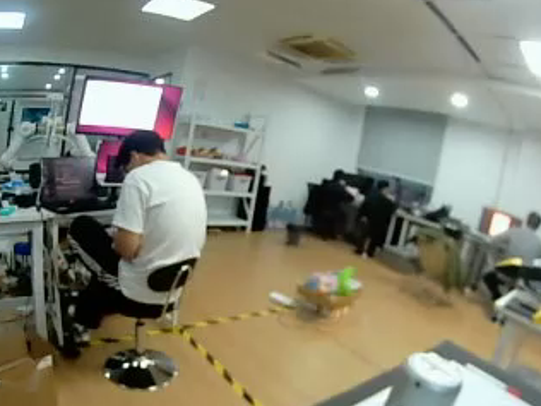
Q1. Looking at this photo, is the point at (332, 218) or the point at (355, 346) farther from where the picture was taken? Return JSON.
A1. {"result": "point at (332, 218)"}

Q2. the point at (317, 286) further from lens than the point at (208, 333)
Return JSON.
A2. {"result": true}

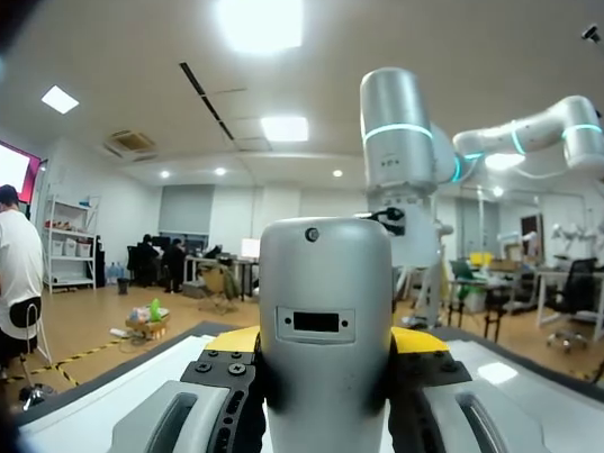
Q3. Looking at this photo, is the point at (204, 132) or the point at (384, 145) farther from where the picture was taken? Return JSON.
A3. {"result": "point at (204, 132)"}

Q4. the point at (250, 97) further from lens than the point at (153, 237)
Return JSON.
A4. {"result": false}

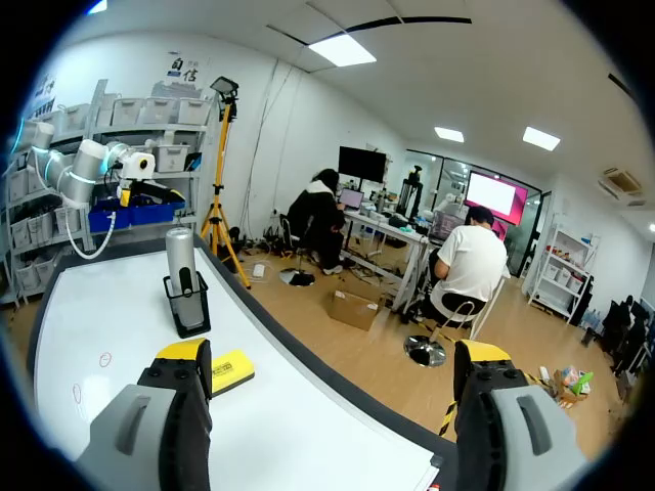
Q5. Looking at this photo, is the point at (362, 70) or the point at (432, 401) farther from where the picture was taken? Return JSON.
A5. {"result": "point at (362, 70)"}

Q6. the point at (356, 232) further from lens than the point at (365, 329)
Return JSON.
A6. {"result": true}

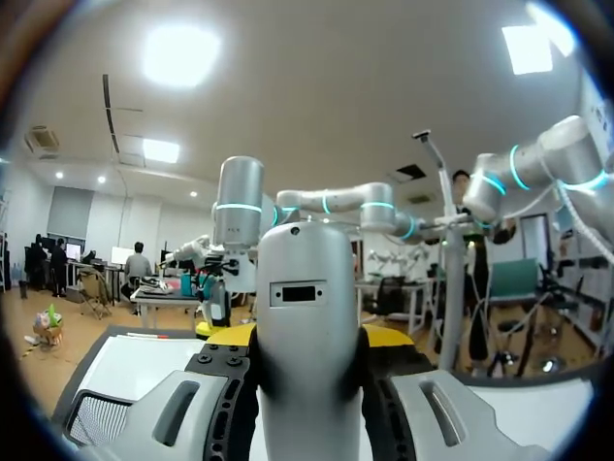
Q7. Looking at this photo, is the point at (404, 230) or the point at (383, 173) farther from where the picture was taken? Return JSON.
A7. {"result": "point at (383, 173)"}

Q8. the point at (210, 129) further from lens than the point at (287, 375)
Return JSON.
A8. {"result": true}

